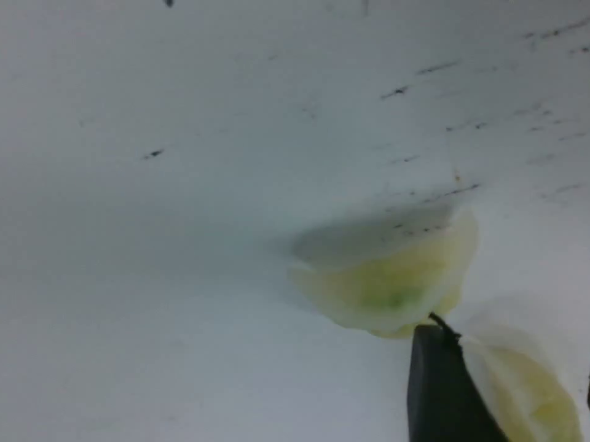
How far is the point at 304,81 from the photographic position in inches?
6.67

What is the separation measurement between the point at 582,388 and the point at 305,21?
0.121m

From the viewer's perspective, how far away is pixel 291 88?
171mm

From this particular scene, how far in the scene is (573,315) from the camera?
0.571 feet

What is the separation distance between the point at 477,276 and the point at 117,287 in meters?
0.124

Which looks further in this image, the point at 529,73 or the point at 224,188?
the point at 224,188

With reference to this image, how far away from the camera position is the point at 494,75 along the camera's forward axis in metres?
0.160

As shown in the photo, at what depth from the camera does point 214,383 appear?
202 mm

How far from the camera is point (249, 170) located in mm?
179

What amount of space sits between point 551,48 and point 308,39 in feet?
0.227

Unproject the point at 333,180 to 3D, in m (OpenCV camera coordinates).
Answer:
(0.012, -0.013, 0.176)

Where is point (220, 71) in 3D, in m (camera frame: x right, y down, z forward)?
(-0.023, -0.046, 0.173)

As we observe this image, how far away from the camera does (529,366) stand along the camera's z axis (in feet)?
0.589

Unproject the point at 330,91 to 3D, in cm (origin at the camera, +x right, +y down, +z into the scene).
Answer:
(1.1, -3.9, 16.9)

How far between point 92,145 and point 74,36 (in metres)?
0.034

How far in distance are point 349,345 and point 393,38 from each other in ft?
0.329

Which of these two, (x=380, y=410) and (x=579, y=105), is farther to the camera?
(x=380, y=410)

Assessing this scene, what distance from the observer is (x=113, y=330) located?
8.00 inches

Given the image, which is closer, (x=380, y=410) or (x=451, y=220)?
(x=451, y=220)

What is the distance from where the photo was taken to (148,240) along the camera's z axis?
192mm

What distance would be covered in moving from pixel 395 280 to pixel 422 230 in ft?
0.060
